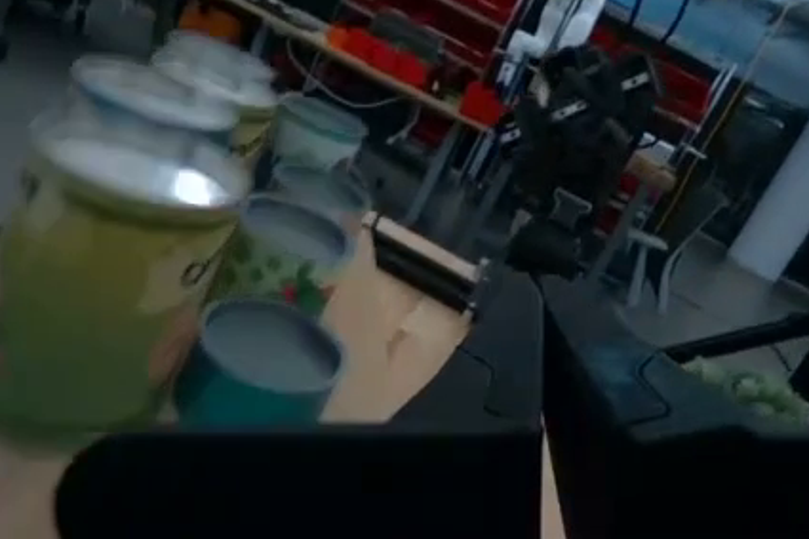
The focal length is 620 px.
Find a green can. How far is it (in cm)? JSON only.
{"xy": [117, 231], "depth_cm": 17.9}
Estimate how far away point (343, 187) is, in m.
0.404
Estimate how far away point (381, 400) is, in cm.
31.0
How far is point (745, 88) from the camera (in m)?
5.068
